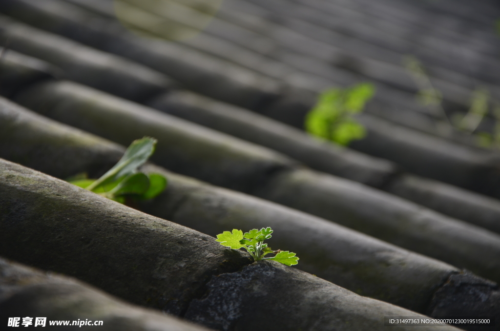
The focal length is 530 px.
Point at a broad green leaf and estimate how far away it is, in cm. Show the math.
Location: (128, 161)
Opposite edges: (90, 190), (155, 139)
Size in pixels = √((155 - 90)² + (190 - 139)²) = 83 px
Physical size ≈ 7.9 cm
Distance from the camera = focal length · physical size / size in pixels = 530 · 7.9 / 83 = 50.4 cm
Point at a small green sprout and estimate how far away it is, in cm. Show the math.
Location: (127, 176)
Opposite edges: (82, 188), (153, 152)
Size in pixels = √((153 - 82)² + (188 - 152)²) = 80 px
Physical size ≈ 7.7 cm
Distance from the camera = focal length · physical size / size in pixels = 530 · 7.7 / 80 = 51.0 cm
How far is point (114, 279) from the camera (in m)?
0.390
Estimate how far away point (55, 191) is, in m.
0.430
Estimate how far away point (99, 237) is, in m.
0.404
